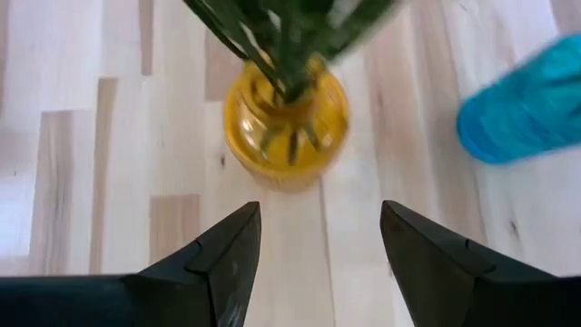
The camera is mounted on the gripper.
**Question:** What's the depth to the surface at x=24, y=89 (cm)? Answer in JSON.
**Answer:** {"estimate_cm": 23.6}

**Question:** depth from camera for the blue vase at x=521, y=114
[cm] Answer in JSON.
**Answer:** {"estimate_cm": 17.9}

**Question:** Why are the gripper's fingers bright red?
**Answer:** They are black, not red.

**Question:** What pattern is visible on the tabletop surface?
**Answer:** The surface shows wood grain in joined strips of lighter and darker tones.

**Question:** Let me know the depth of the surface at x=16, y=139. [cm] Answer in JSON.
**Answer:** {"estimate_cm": 22.9}

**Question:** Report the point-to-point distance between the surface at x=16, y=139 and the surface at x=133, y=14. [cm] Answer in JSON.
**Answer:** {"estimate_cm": 13.8}

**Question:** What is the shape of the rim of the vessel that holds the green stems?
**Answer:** Round

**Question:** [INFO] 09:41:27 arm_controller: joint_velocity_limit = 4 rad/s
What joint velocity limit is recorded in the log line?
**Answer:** 4 rad/s

